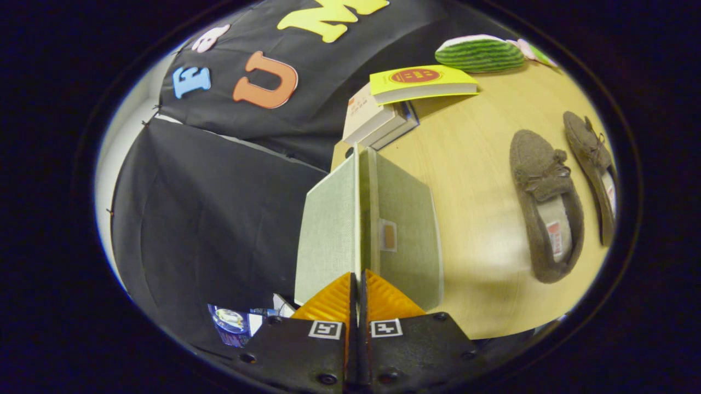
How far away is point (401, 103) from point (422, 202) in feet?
1.20

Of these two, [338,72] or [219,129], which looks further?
[219,129]

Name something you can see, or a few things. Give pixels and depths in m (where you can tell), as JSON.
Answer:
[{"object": "yellow book", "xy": [421, 82], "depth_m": 0.301}, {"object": "wooden table", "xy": [471, 164], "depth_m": 0.282}, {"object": "grey-green fabric storage box", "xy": [408, 230], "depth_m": 0.235}, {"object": "watermelon-striped cushion", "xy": [479, 53]}]

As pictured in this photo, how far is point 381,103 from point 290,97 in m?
0.53

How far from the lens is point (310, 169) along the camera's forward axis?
1102mm

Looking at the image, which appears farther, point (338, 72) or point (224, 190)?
point (224, 190)

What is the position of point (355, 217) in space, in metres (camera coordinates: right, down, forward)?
(-0.001, 0.016, 0.187)

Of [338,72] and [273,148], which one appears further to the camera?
[273,148]

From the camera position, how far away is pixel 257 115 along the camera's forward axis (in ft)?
2.34

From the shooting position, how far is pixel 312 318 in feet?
0.26

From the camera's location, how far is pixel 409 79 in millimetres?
327

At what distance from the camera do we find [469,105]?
0.31 metres

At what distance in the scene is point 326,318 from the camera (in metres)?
0.08

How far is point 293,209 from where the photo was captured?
102.9 centimetres

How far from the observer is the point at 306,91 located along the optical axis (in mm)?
599

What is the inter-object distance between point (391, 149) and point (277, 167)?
75.8 cm

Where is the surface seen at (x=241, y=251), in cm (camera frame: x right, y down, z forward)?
(-65.7, 31.3, 83.9)

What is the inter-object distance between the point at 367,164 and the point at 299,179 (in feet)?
3.00
